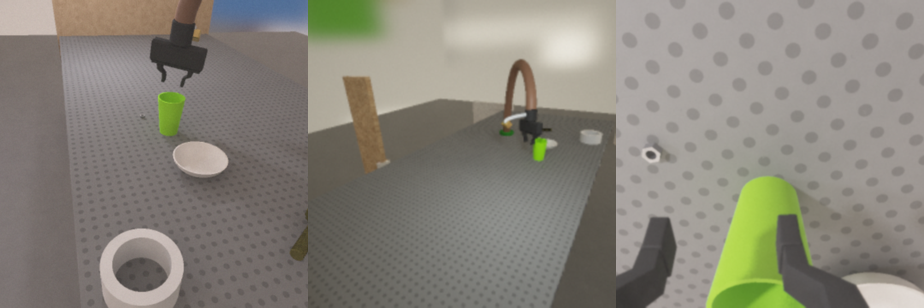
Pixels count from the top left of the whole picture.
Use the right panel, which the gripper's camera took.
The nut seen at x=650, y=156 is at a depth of 0.23 metres.
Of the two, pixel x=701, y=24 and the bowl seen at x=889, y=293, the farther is the bowl seen at x=889, y=293.
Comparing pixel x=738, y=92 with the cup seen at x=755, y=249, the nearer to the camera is the cup seen at x=755, y=249.
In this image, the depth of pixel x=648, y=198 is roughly 0.26 metres.
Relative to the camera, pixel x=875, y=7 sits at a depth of 0.17 metres.
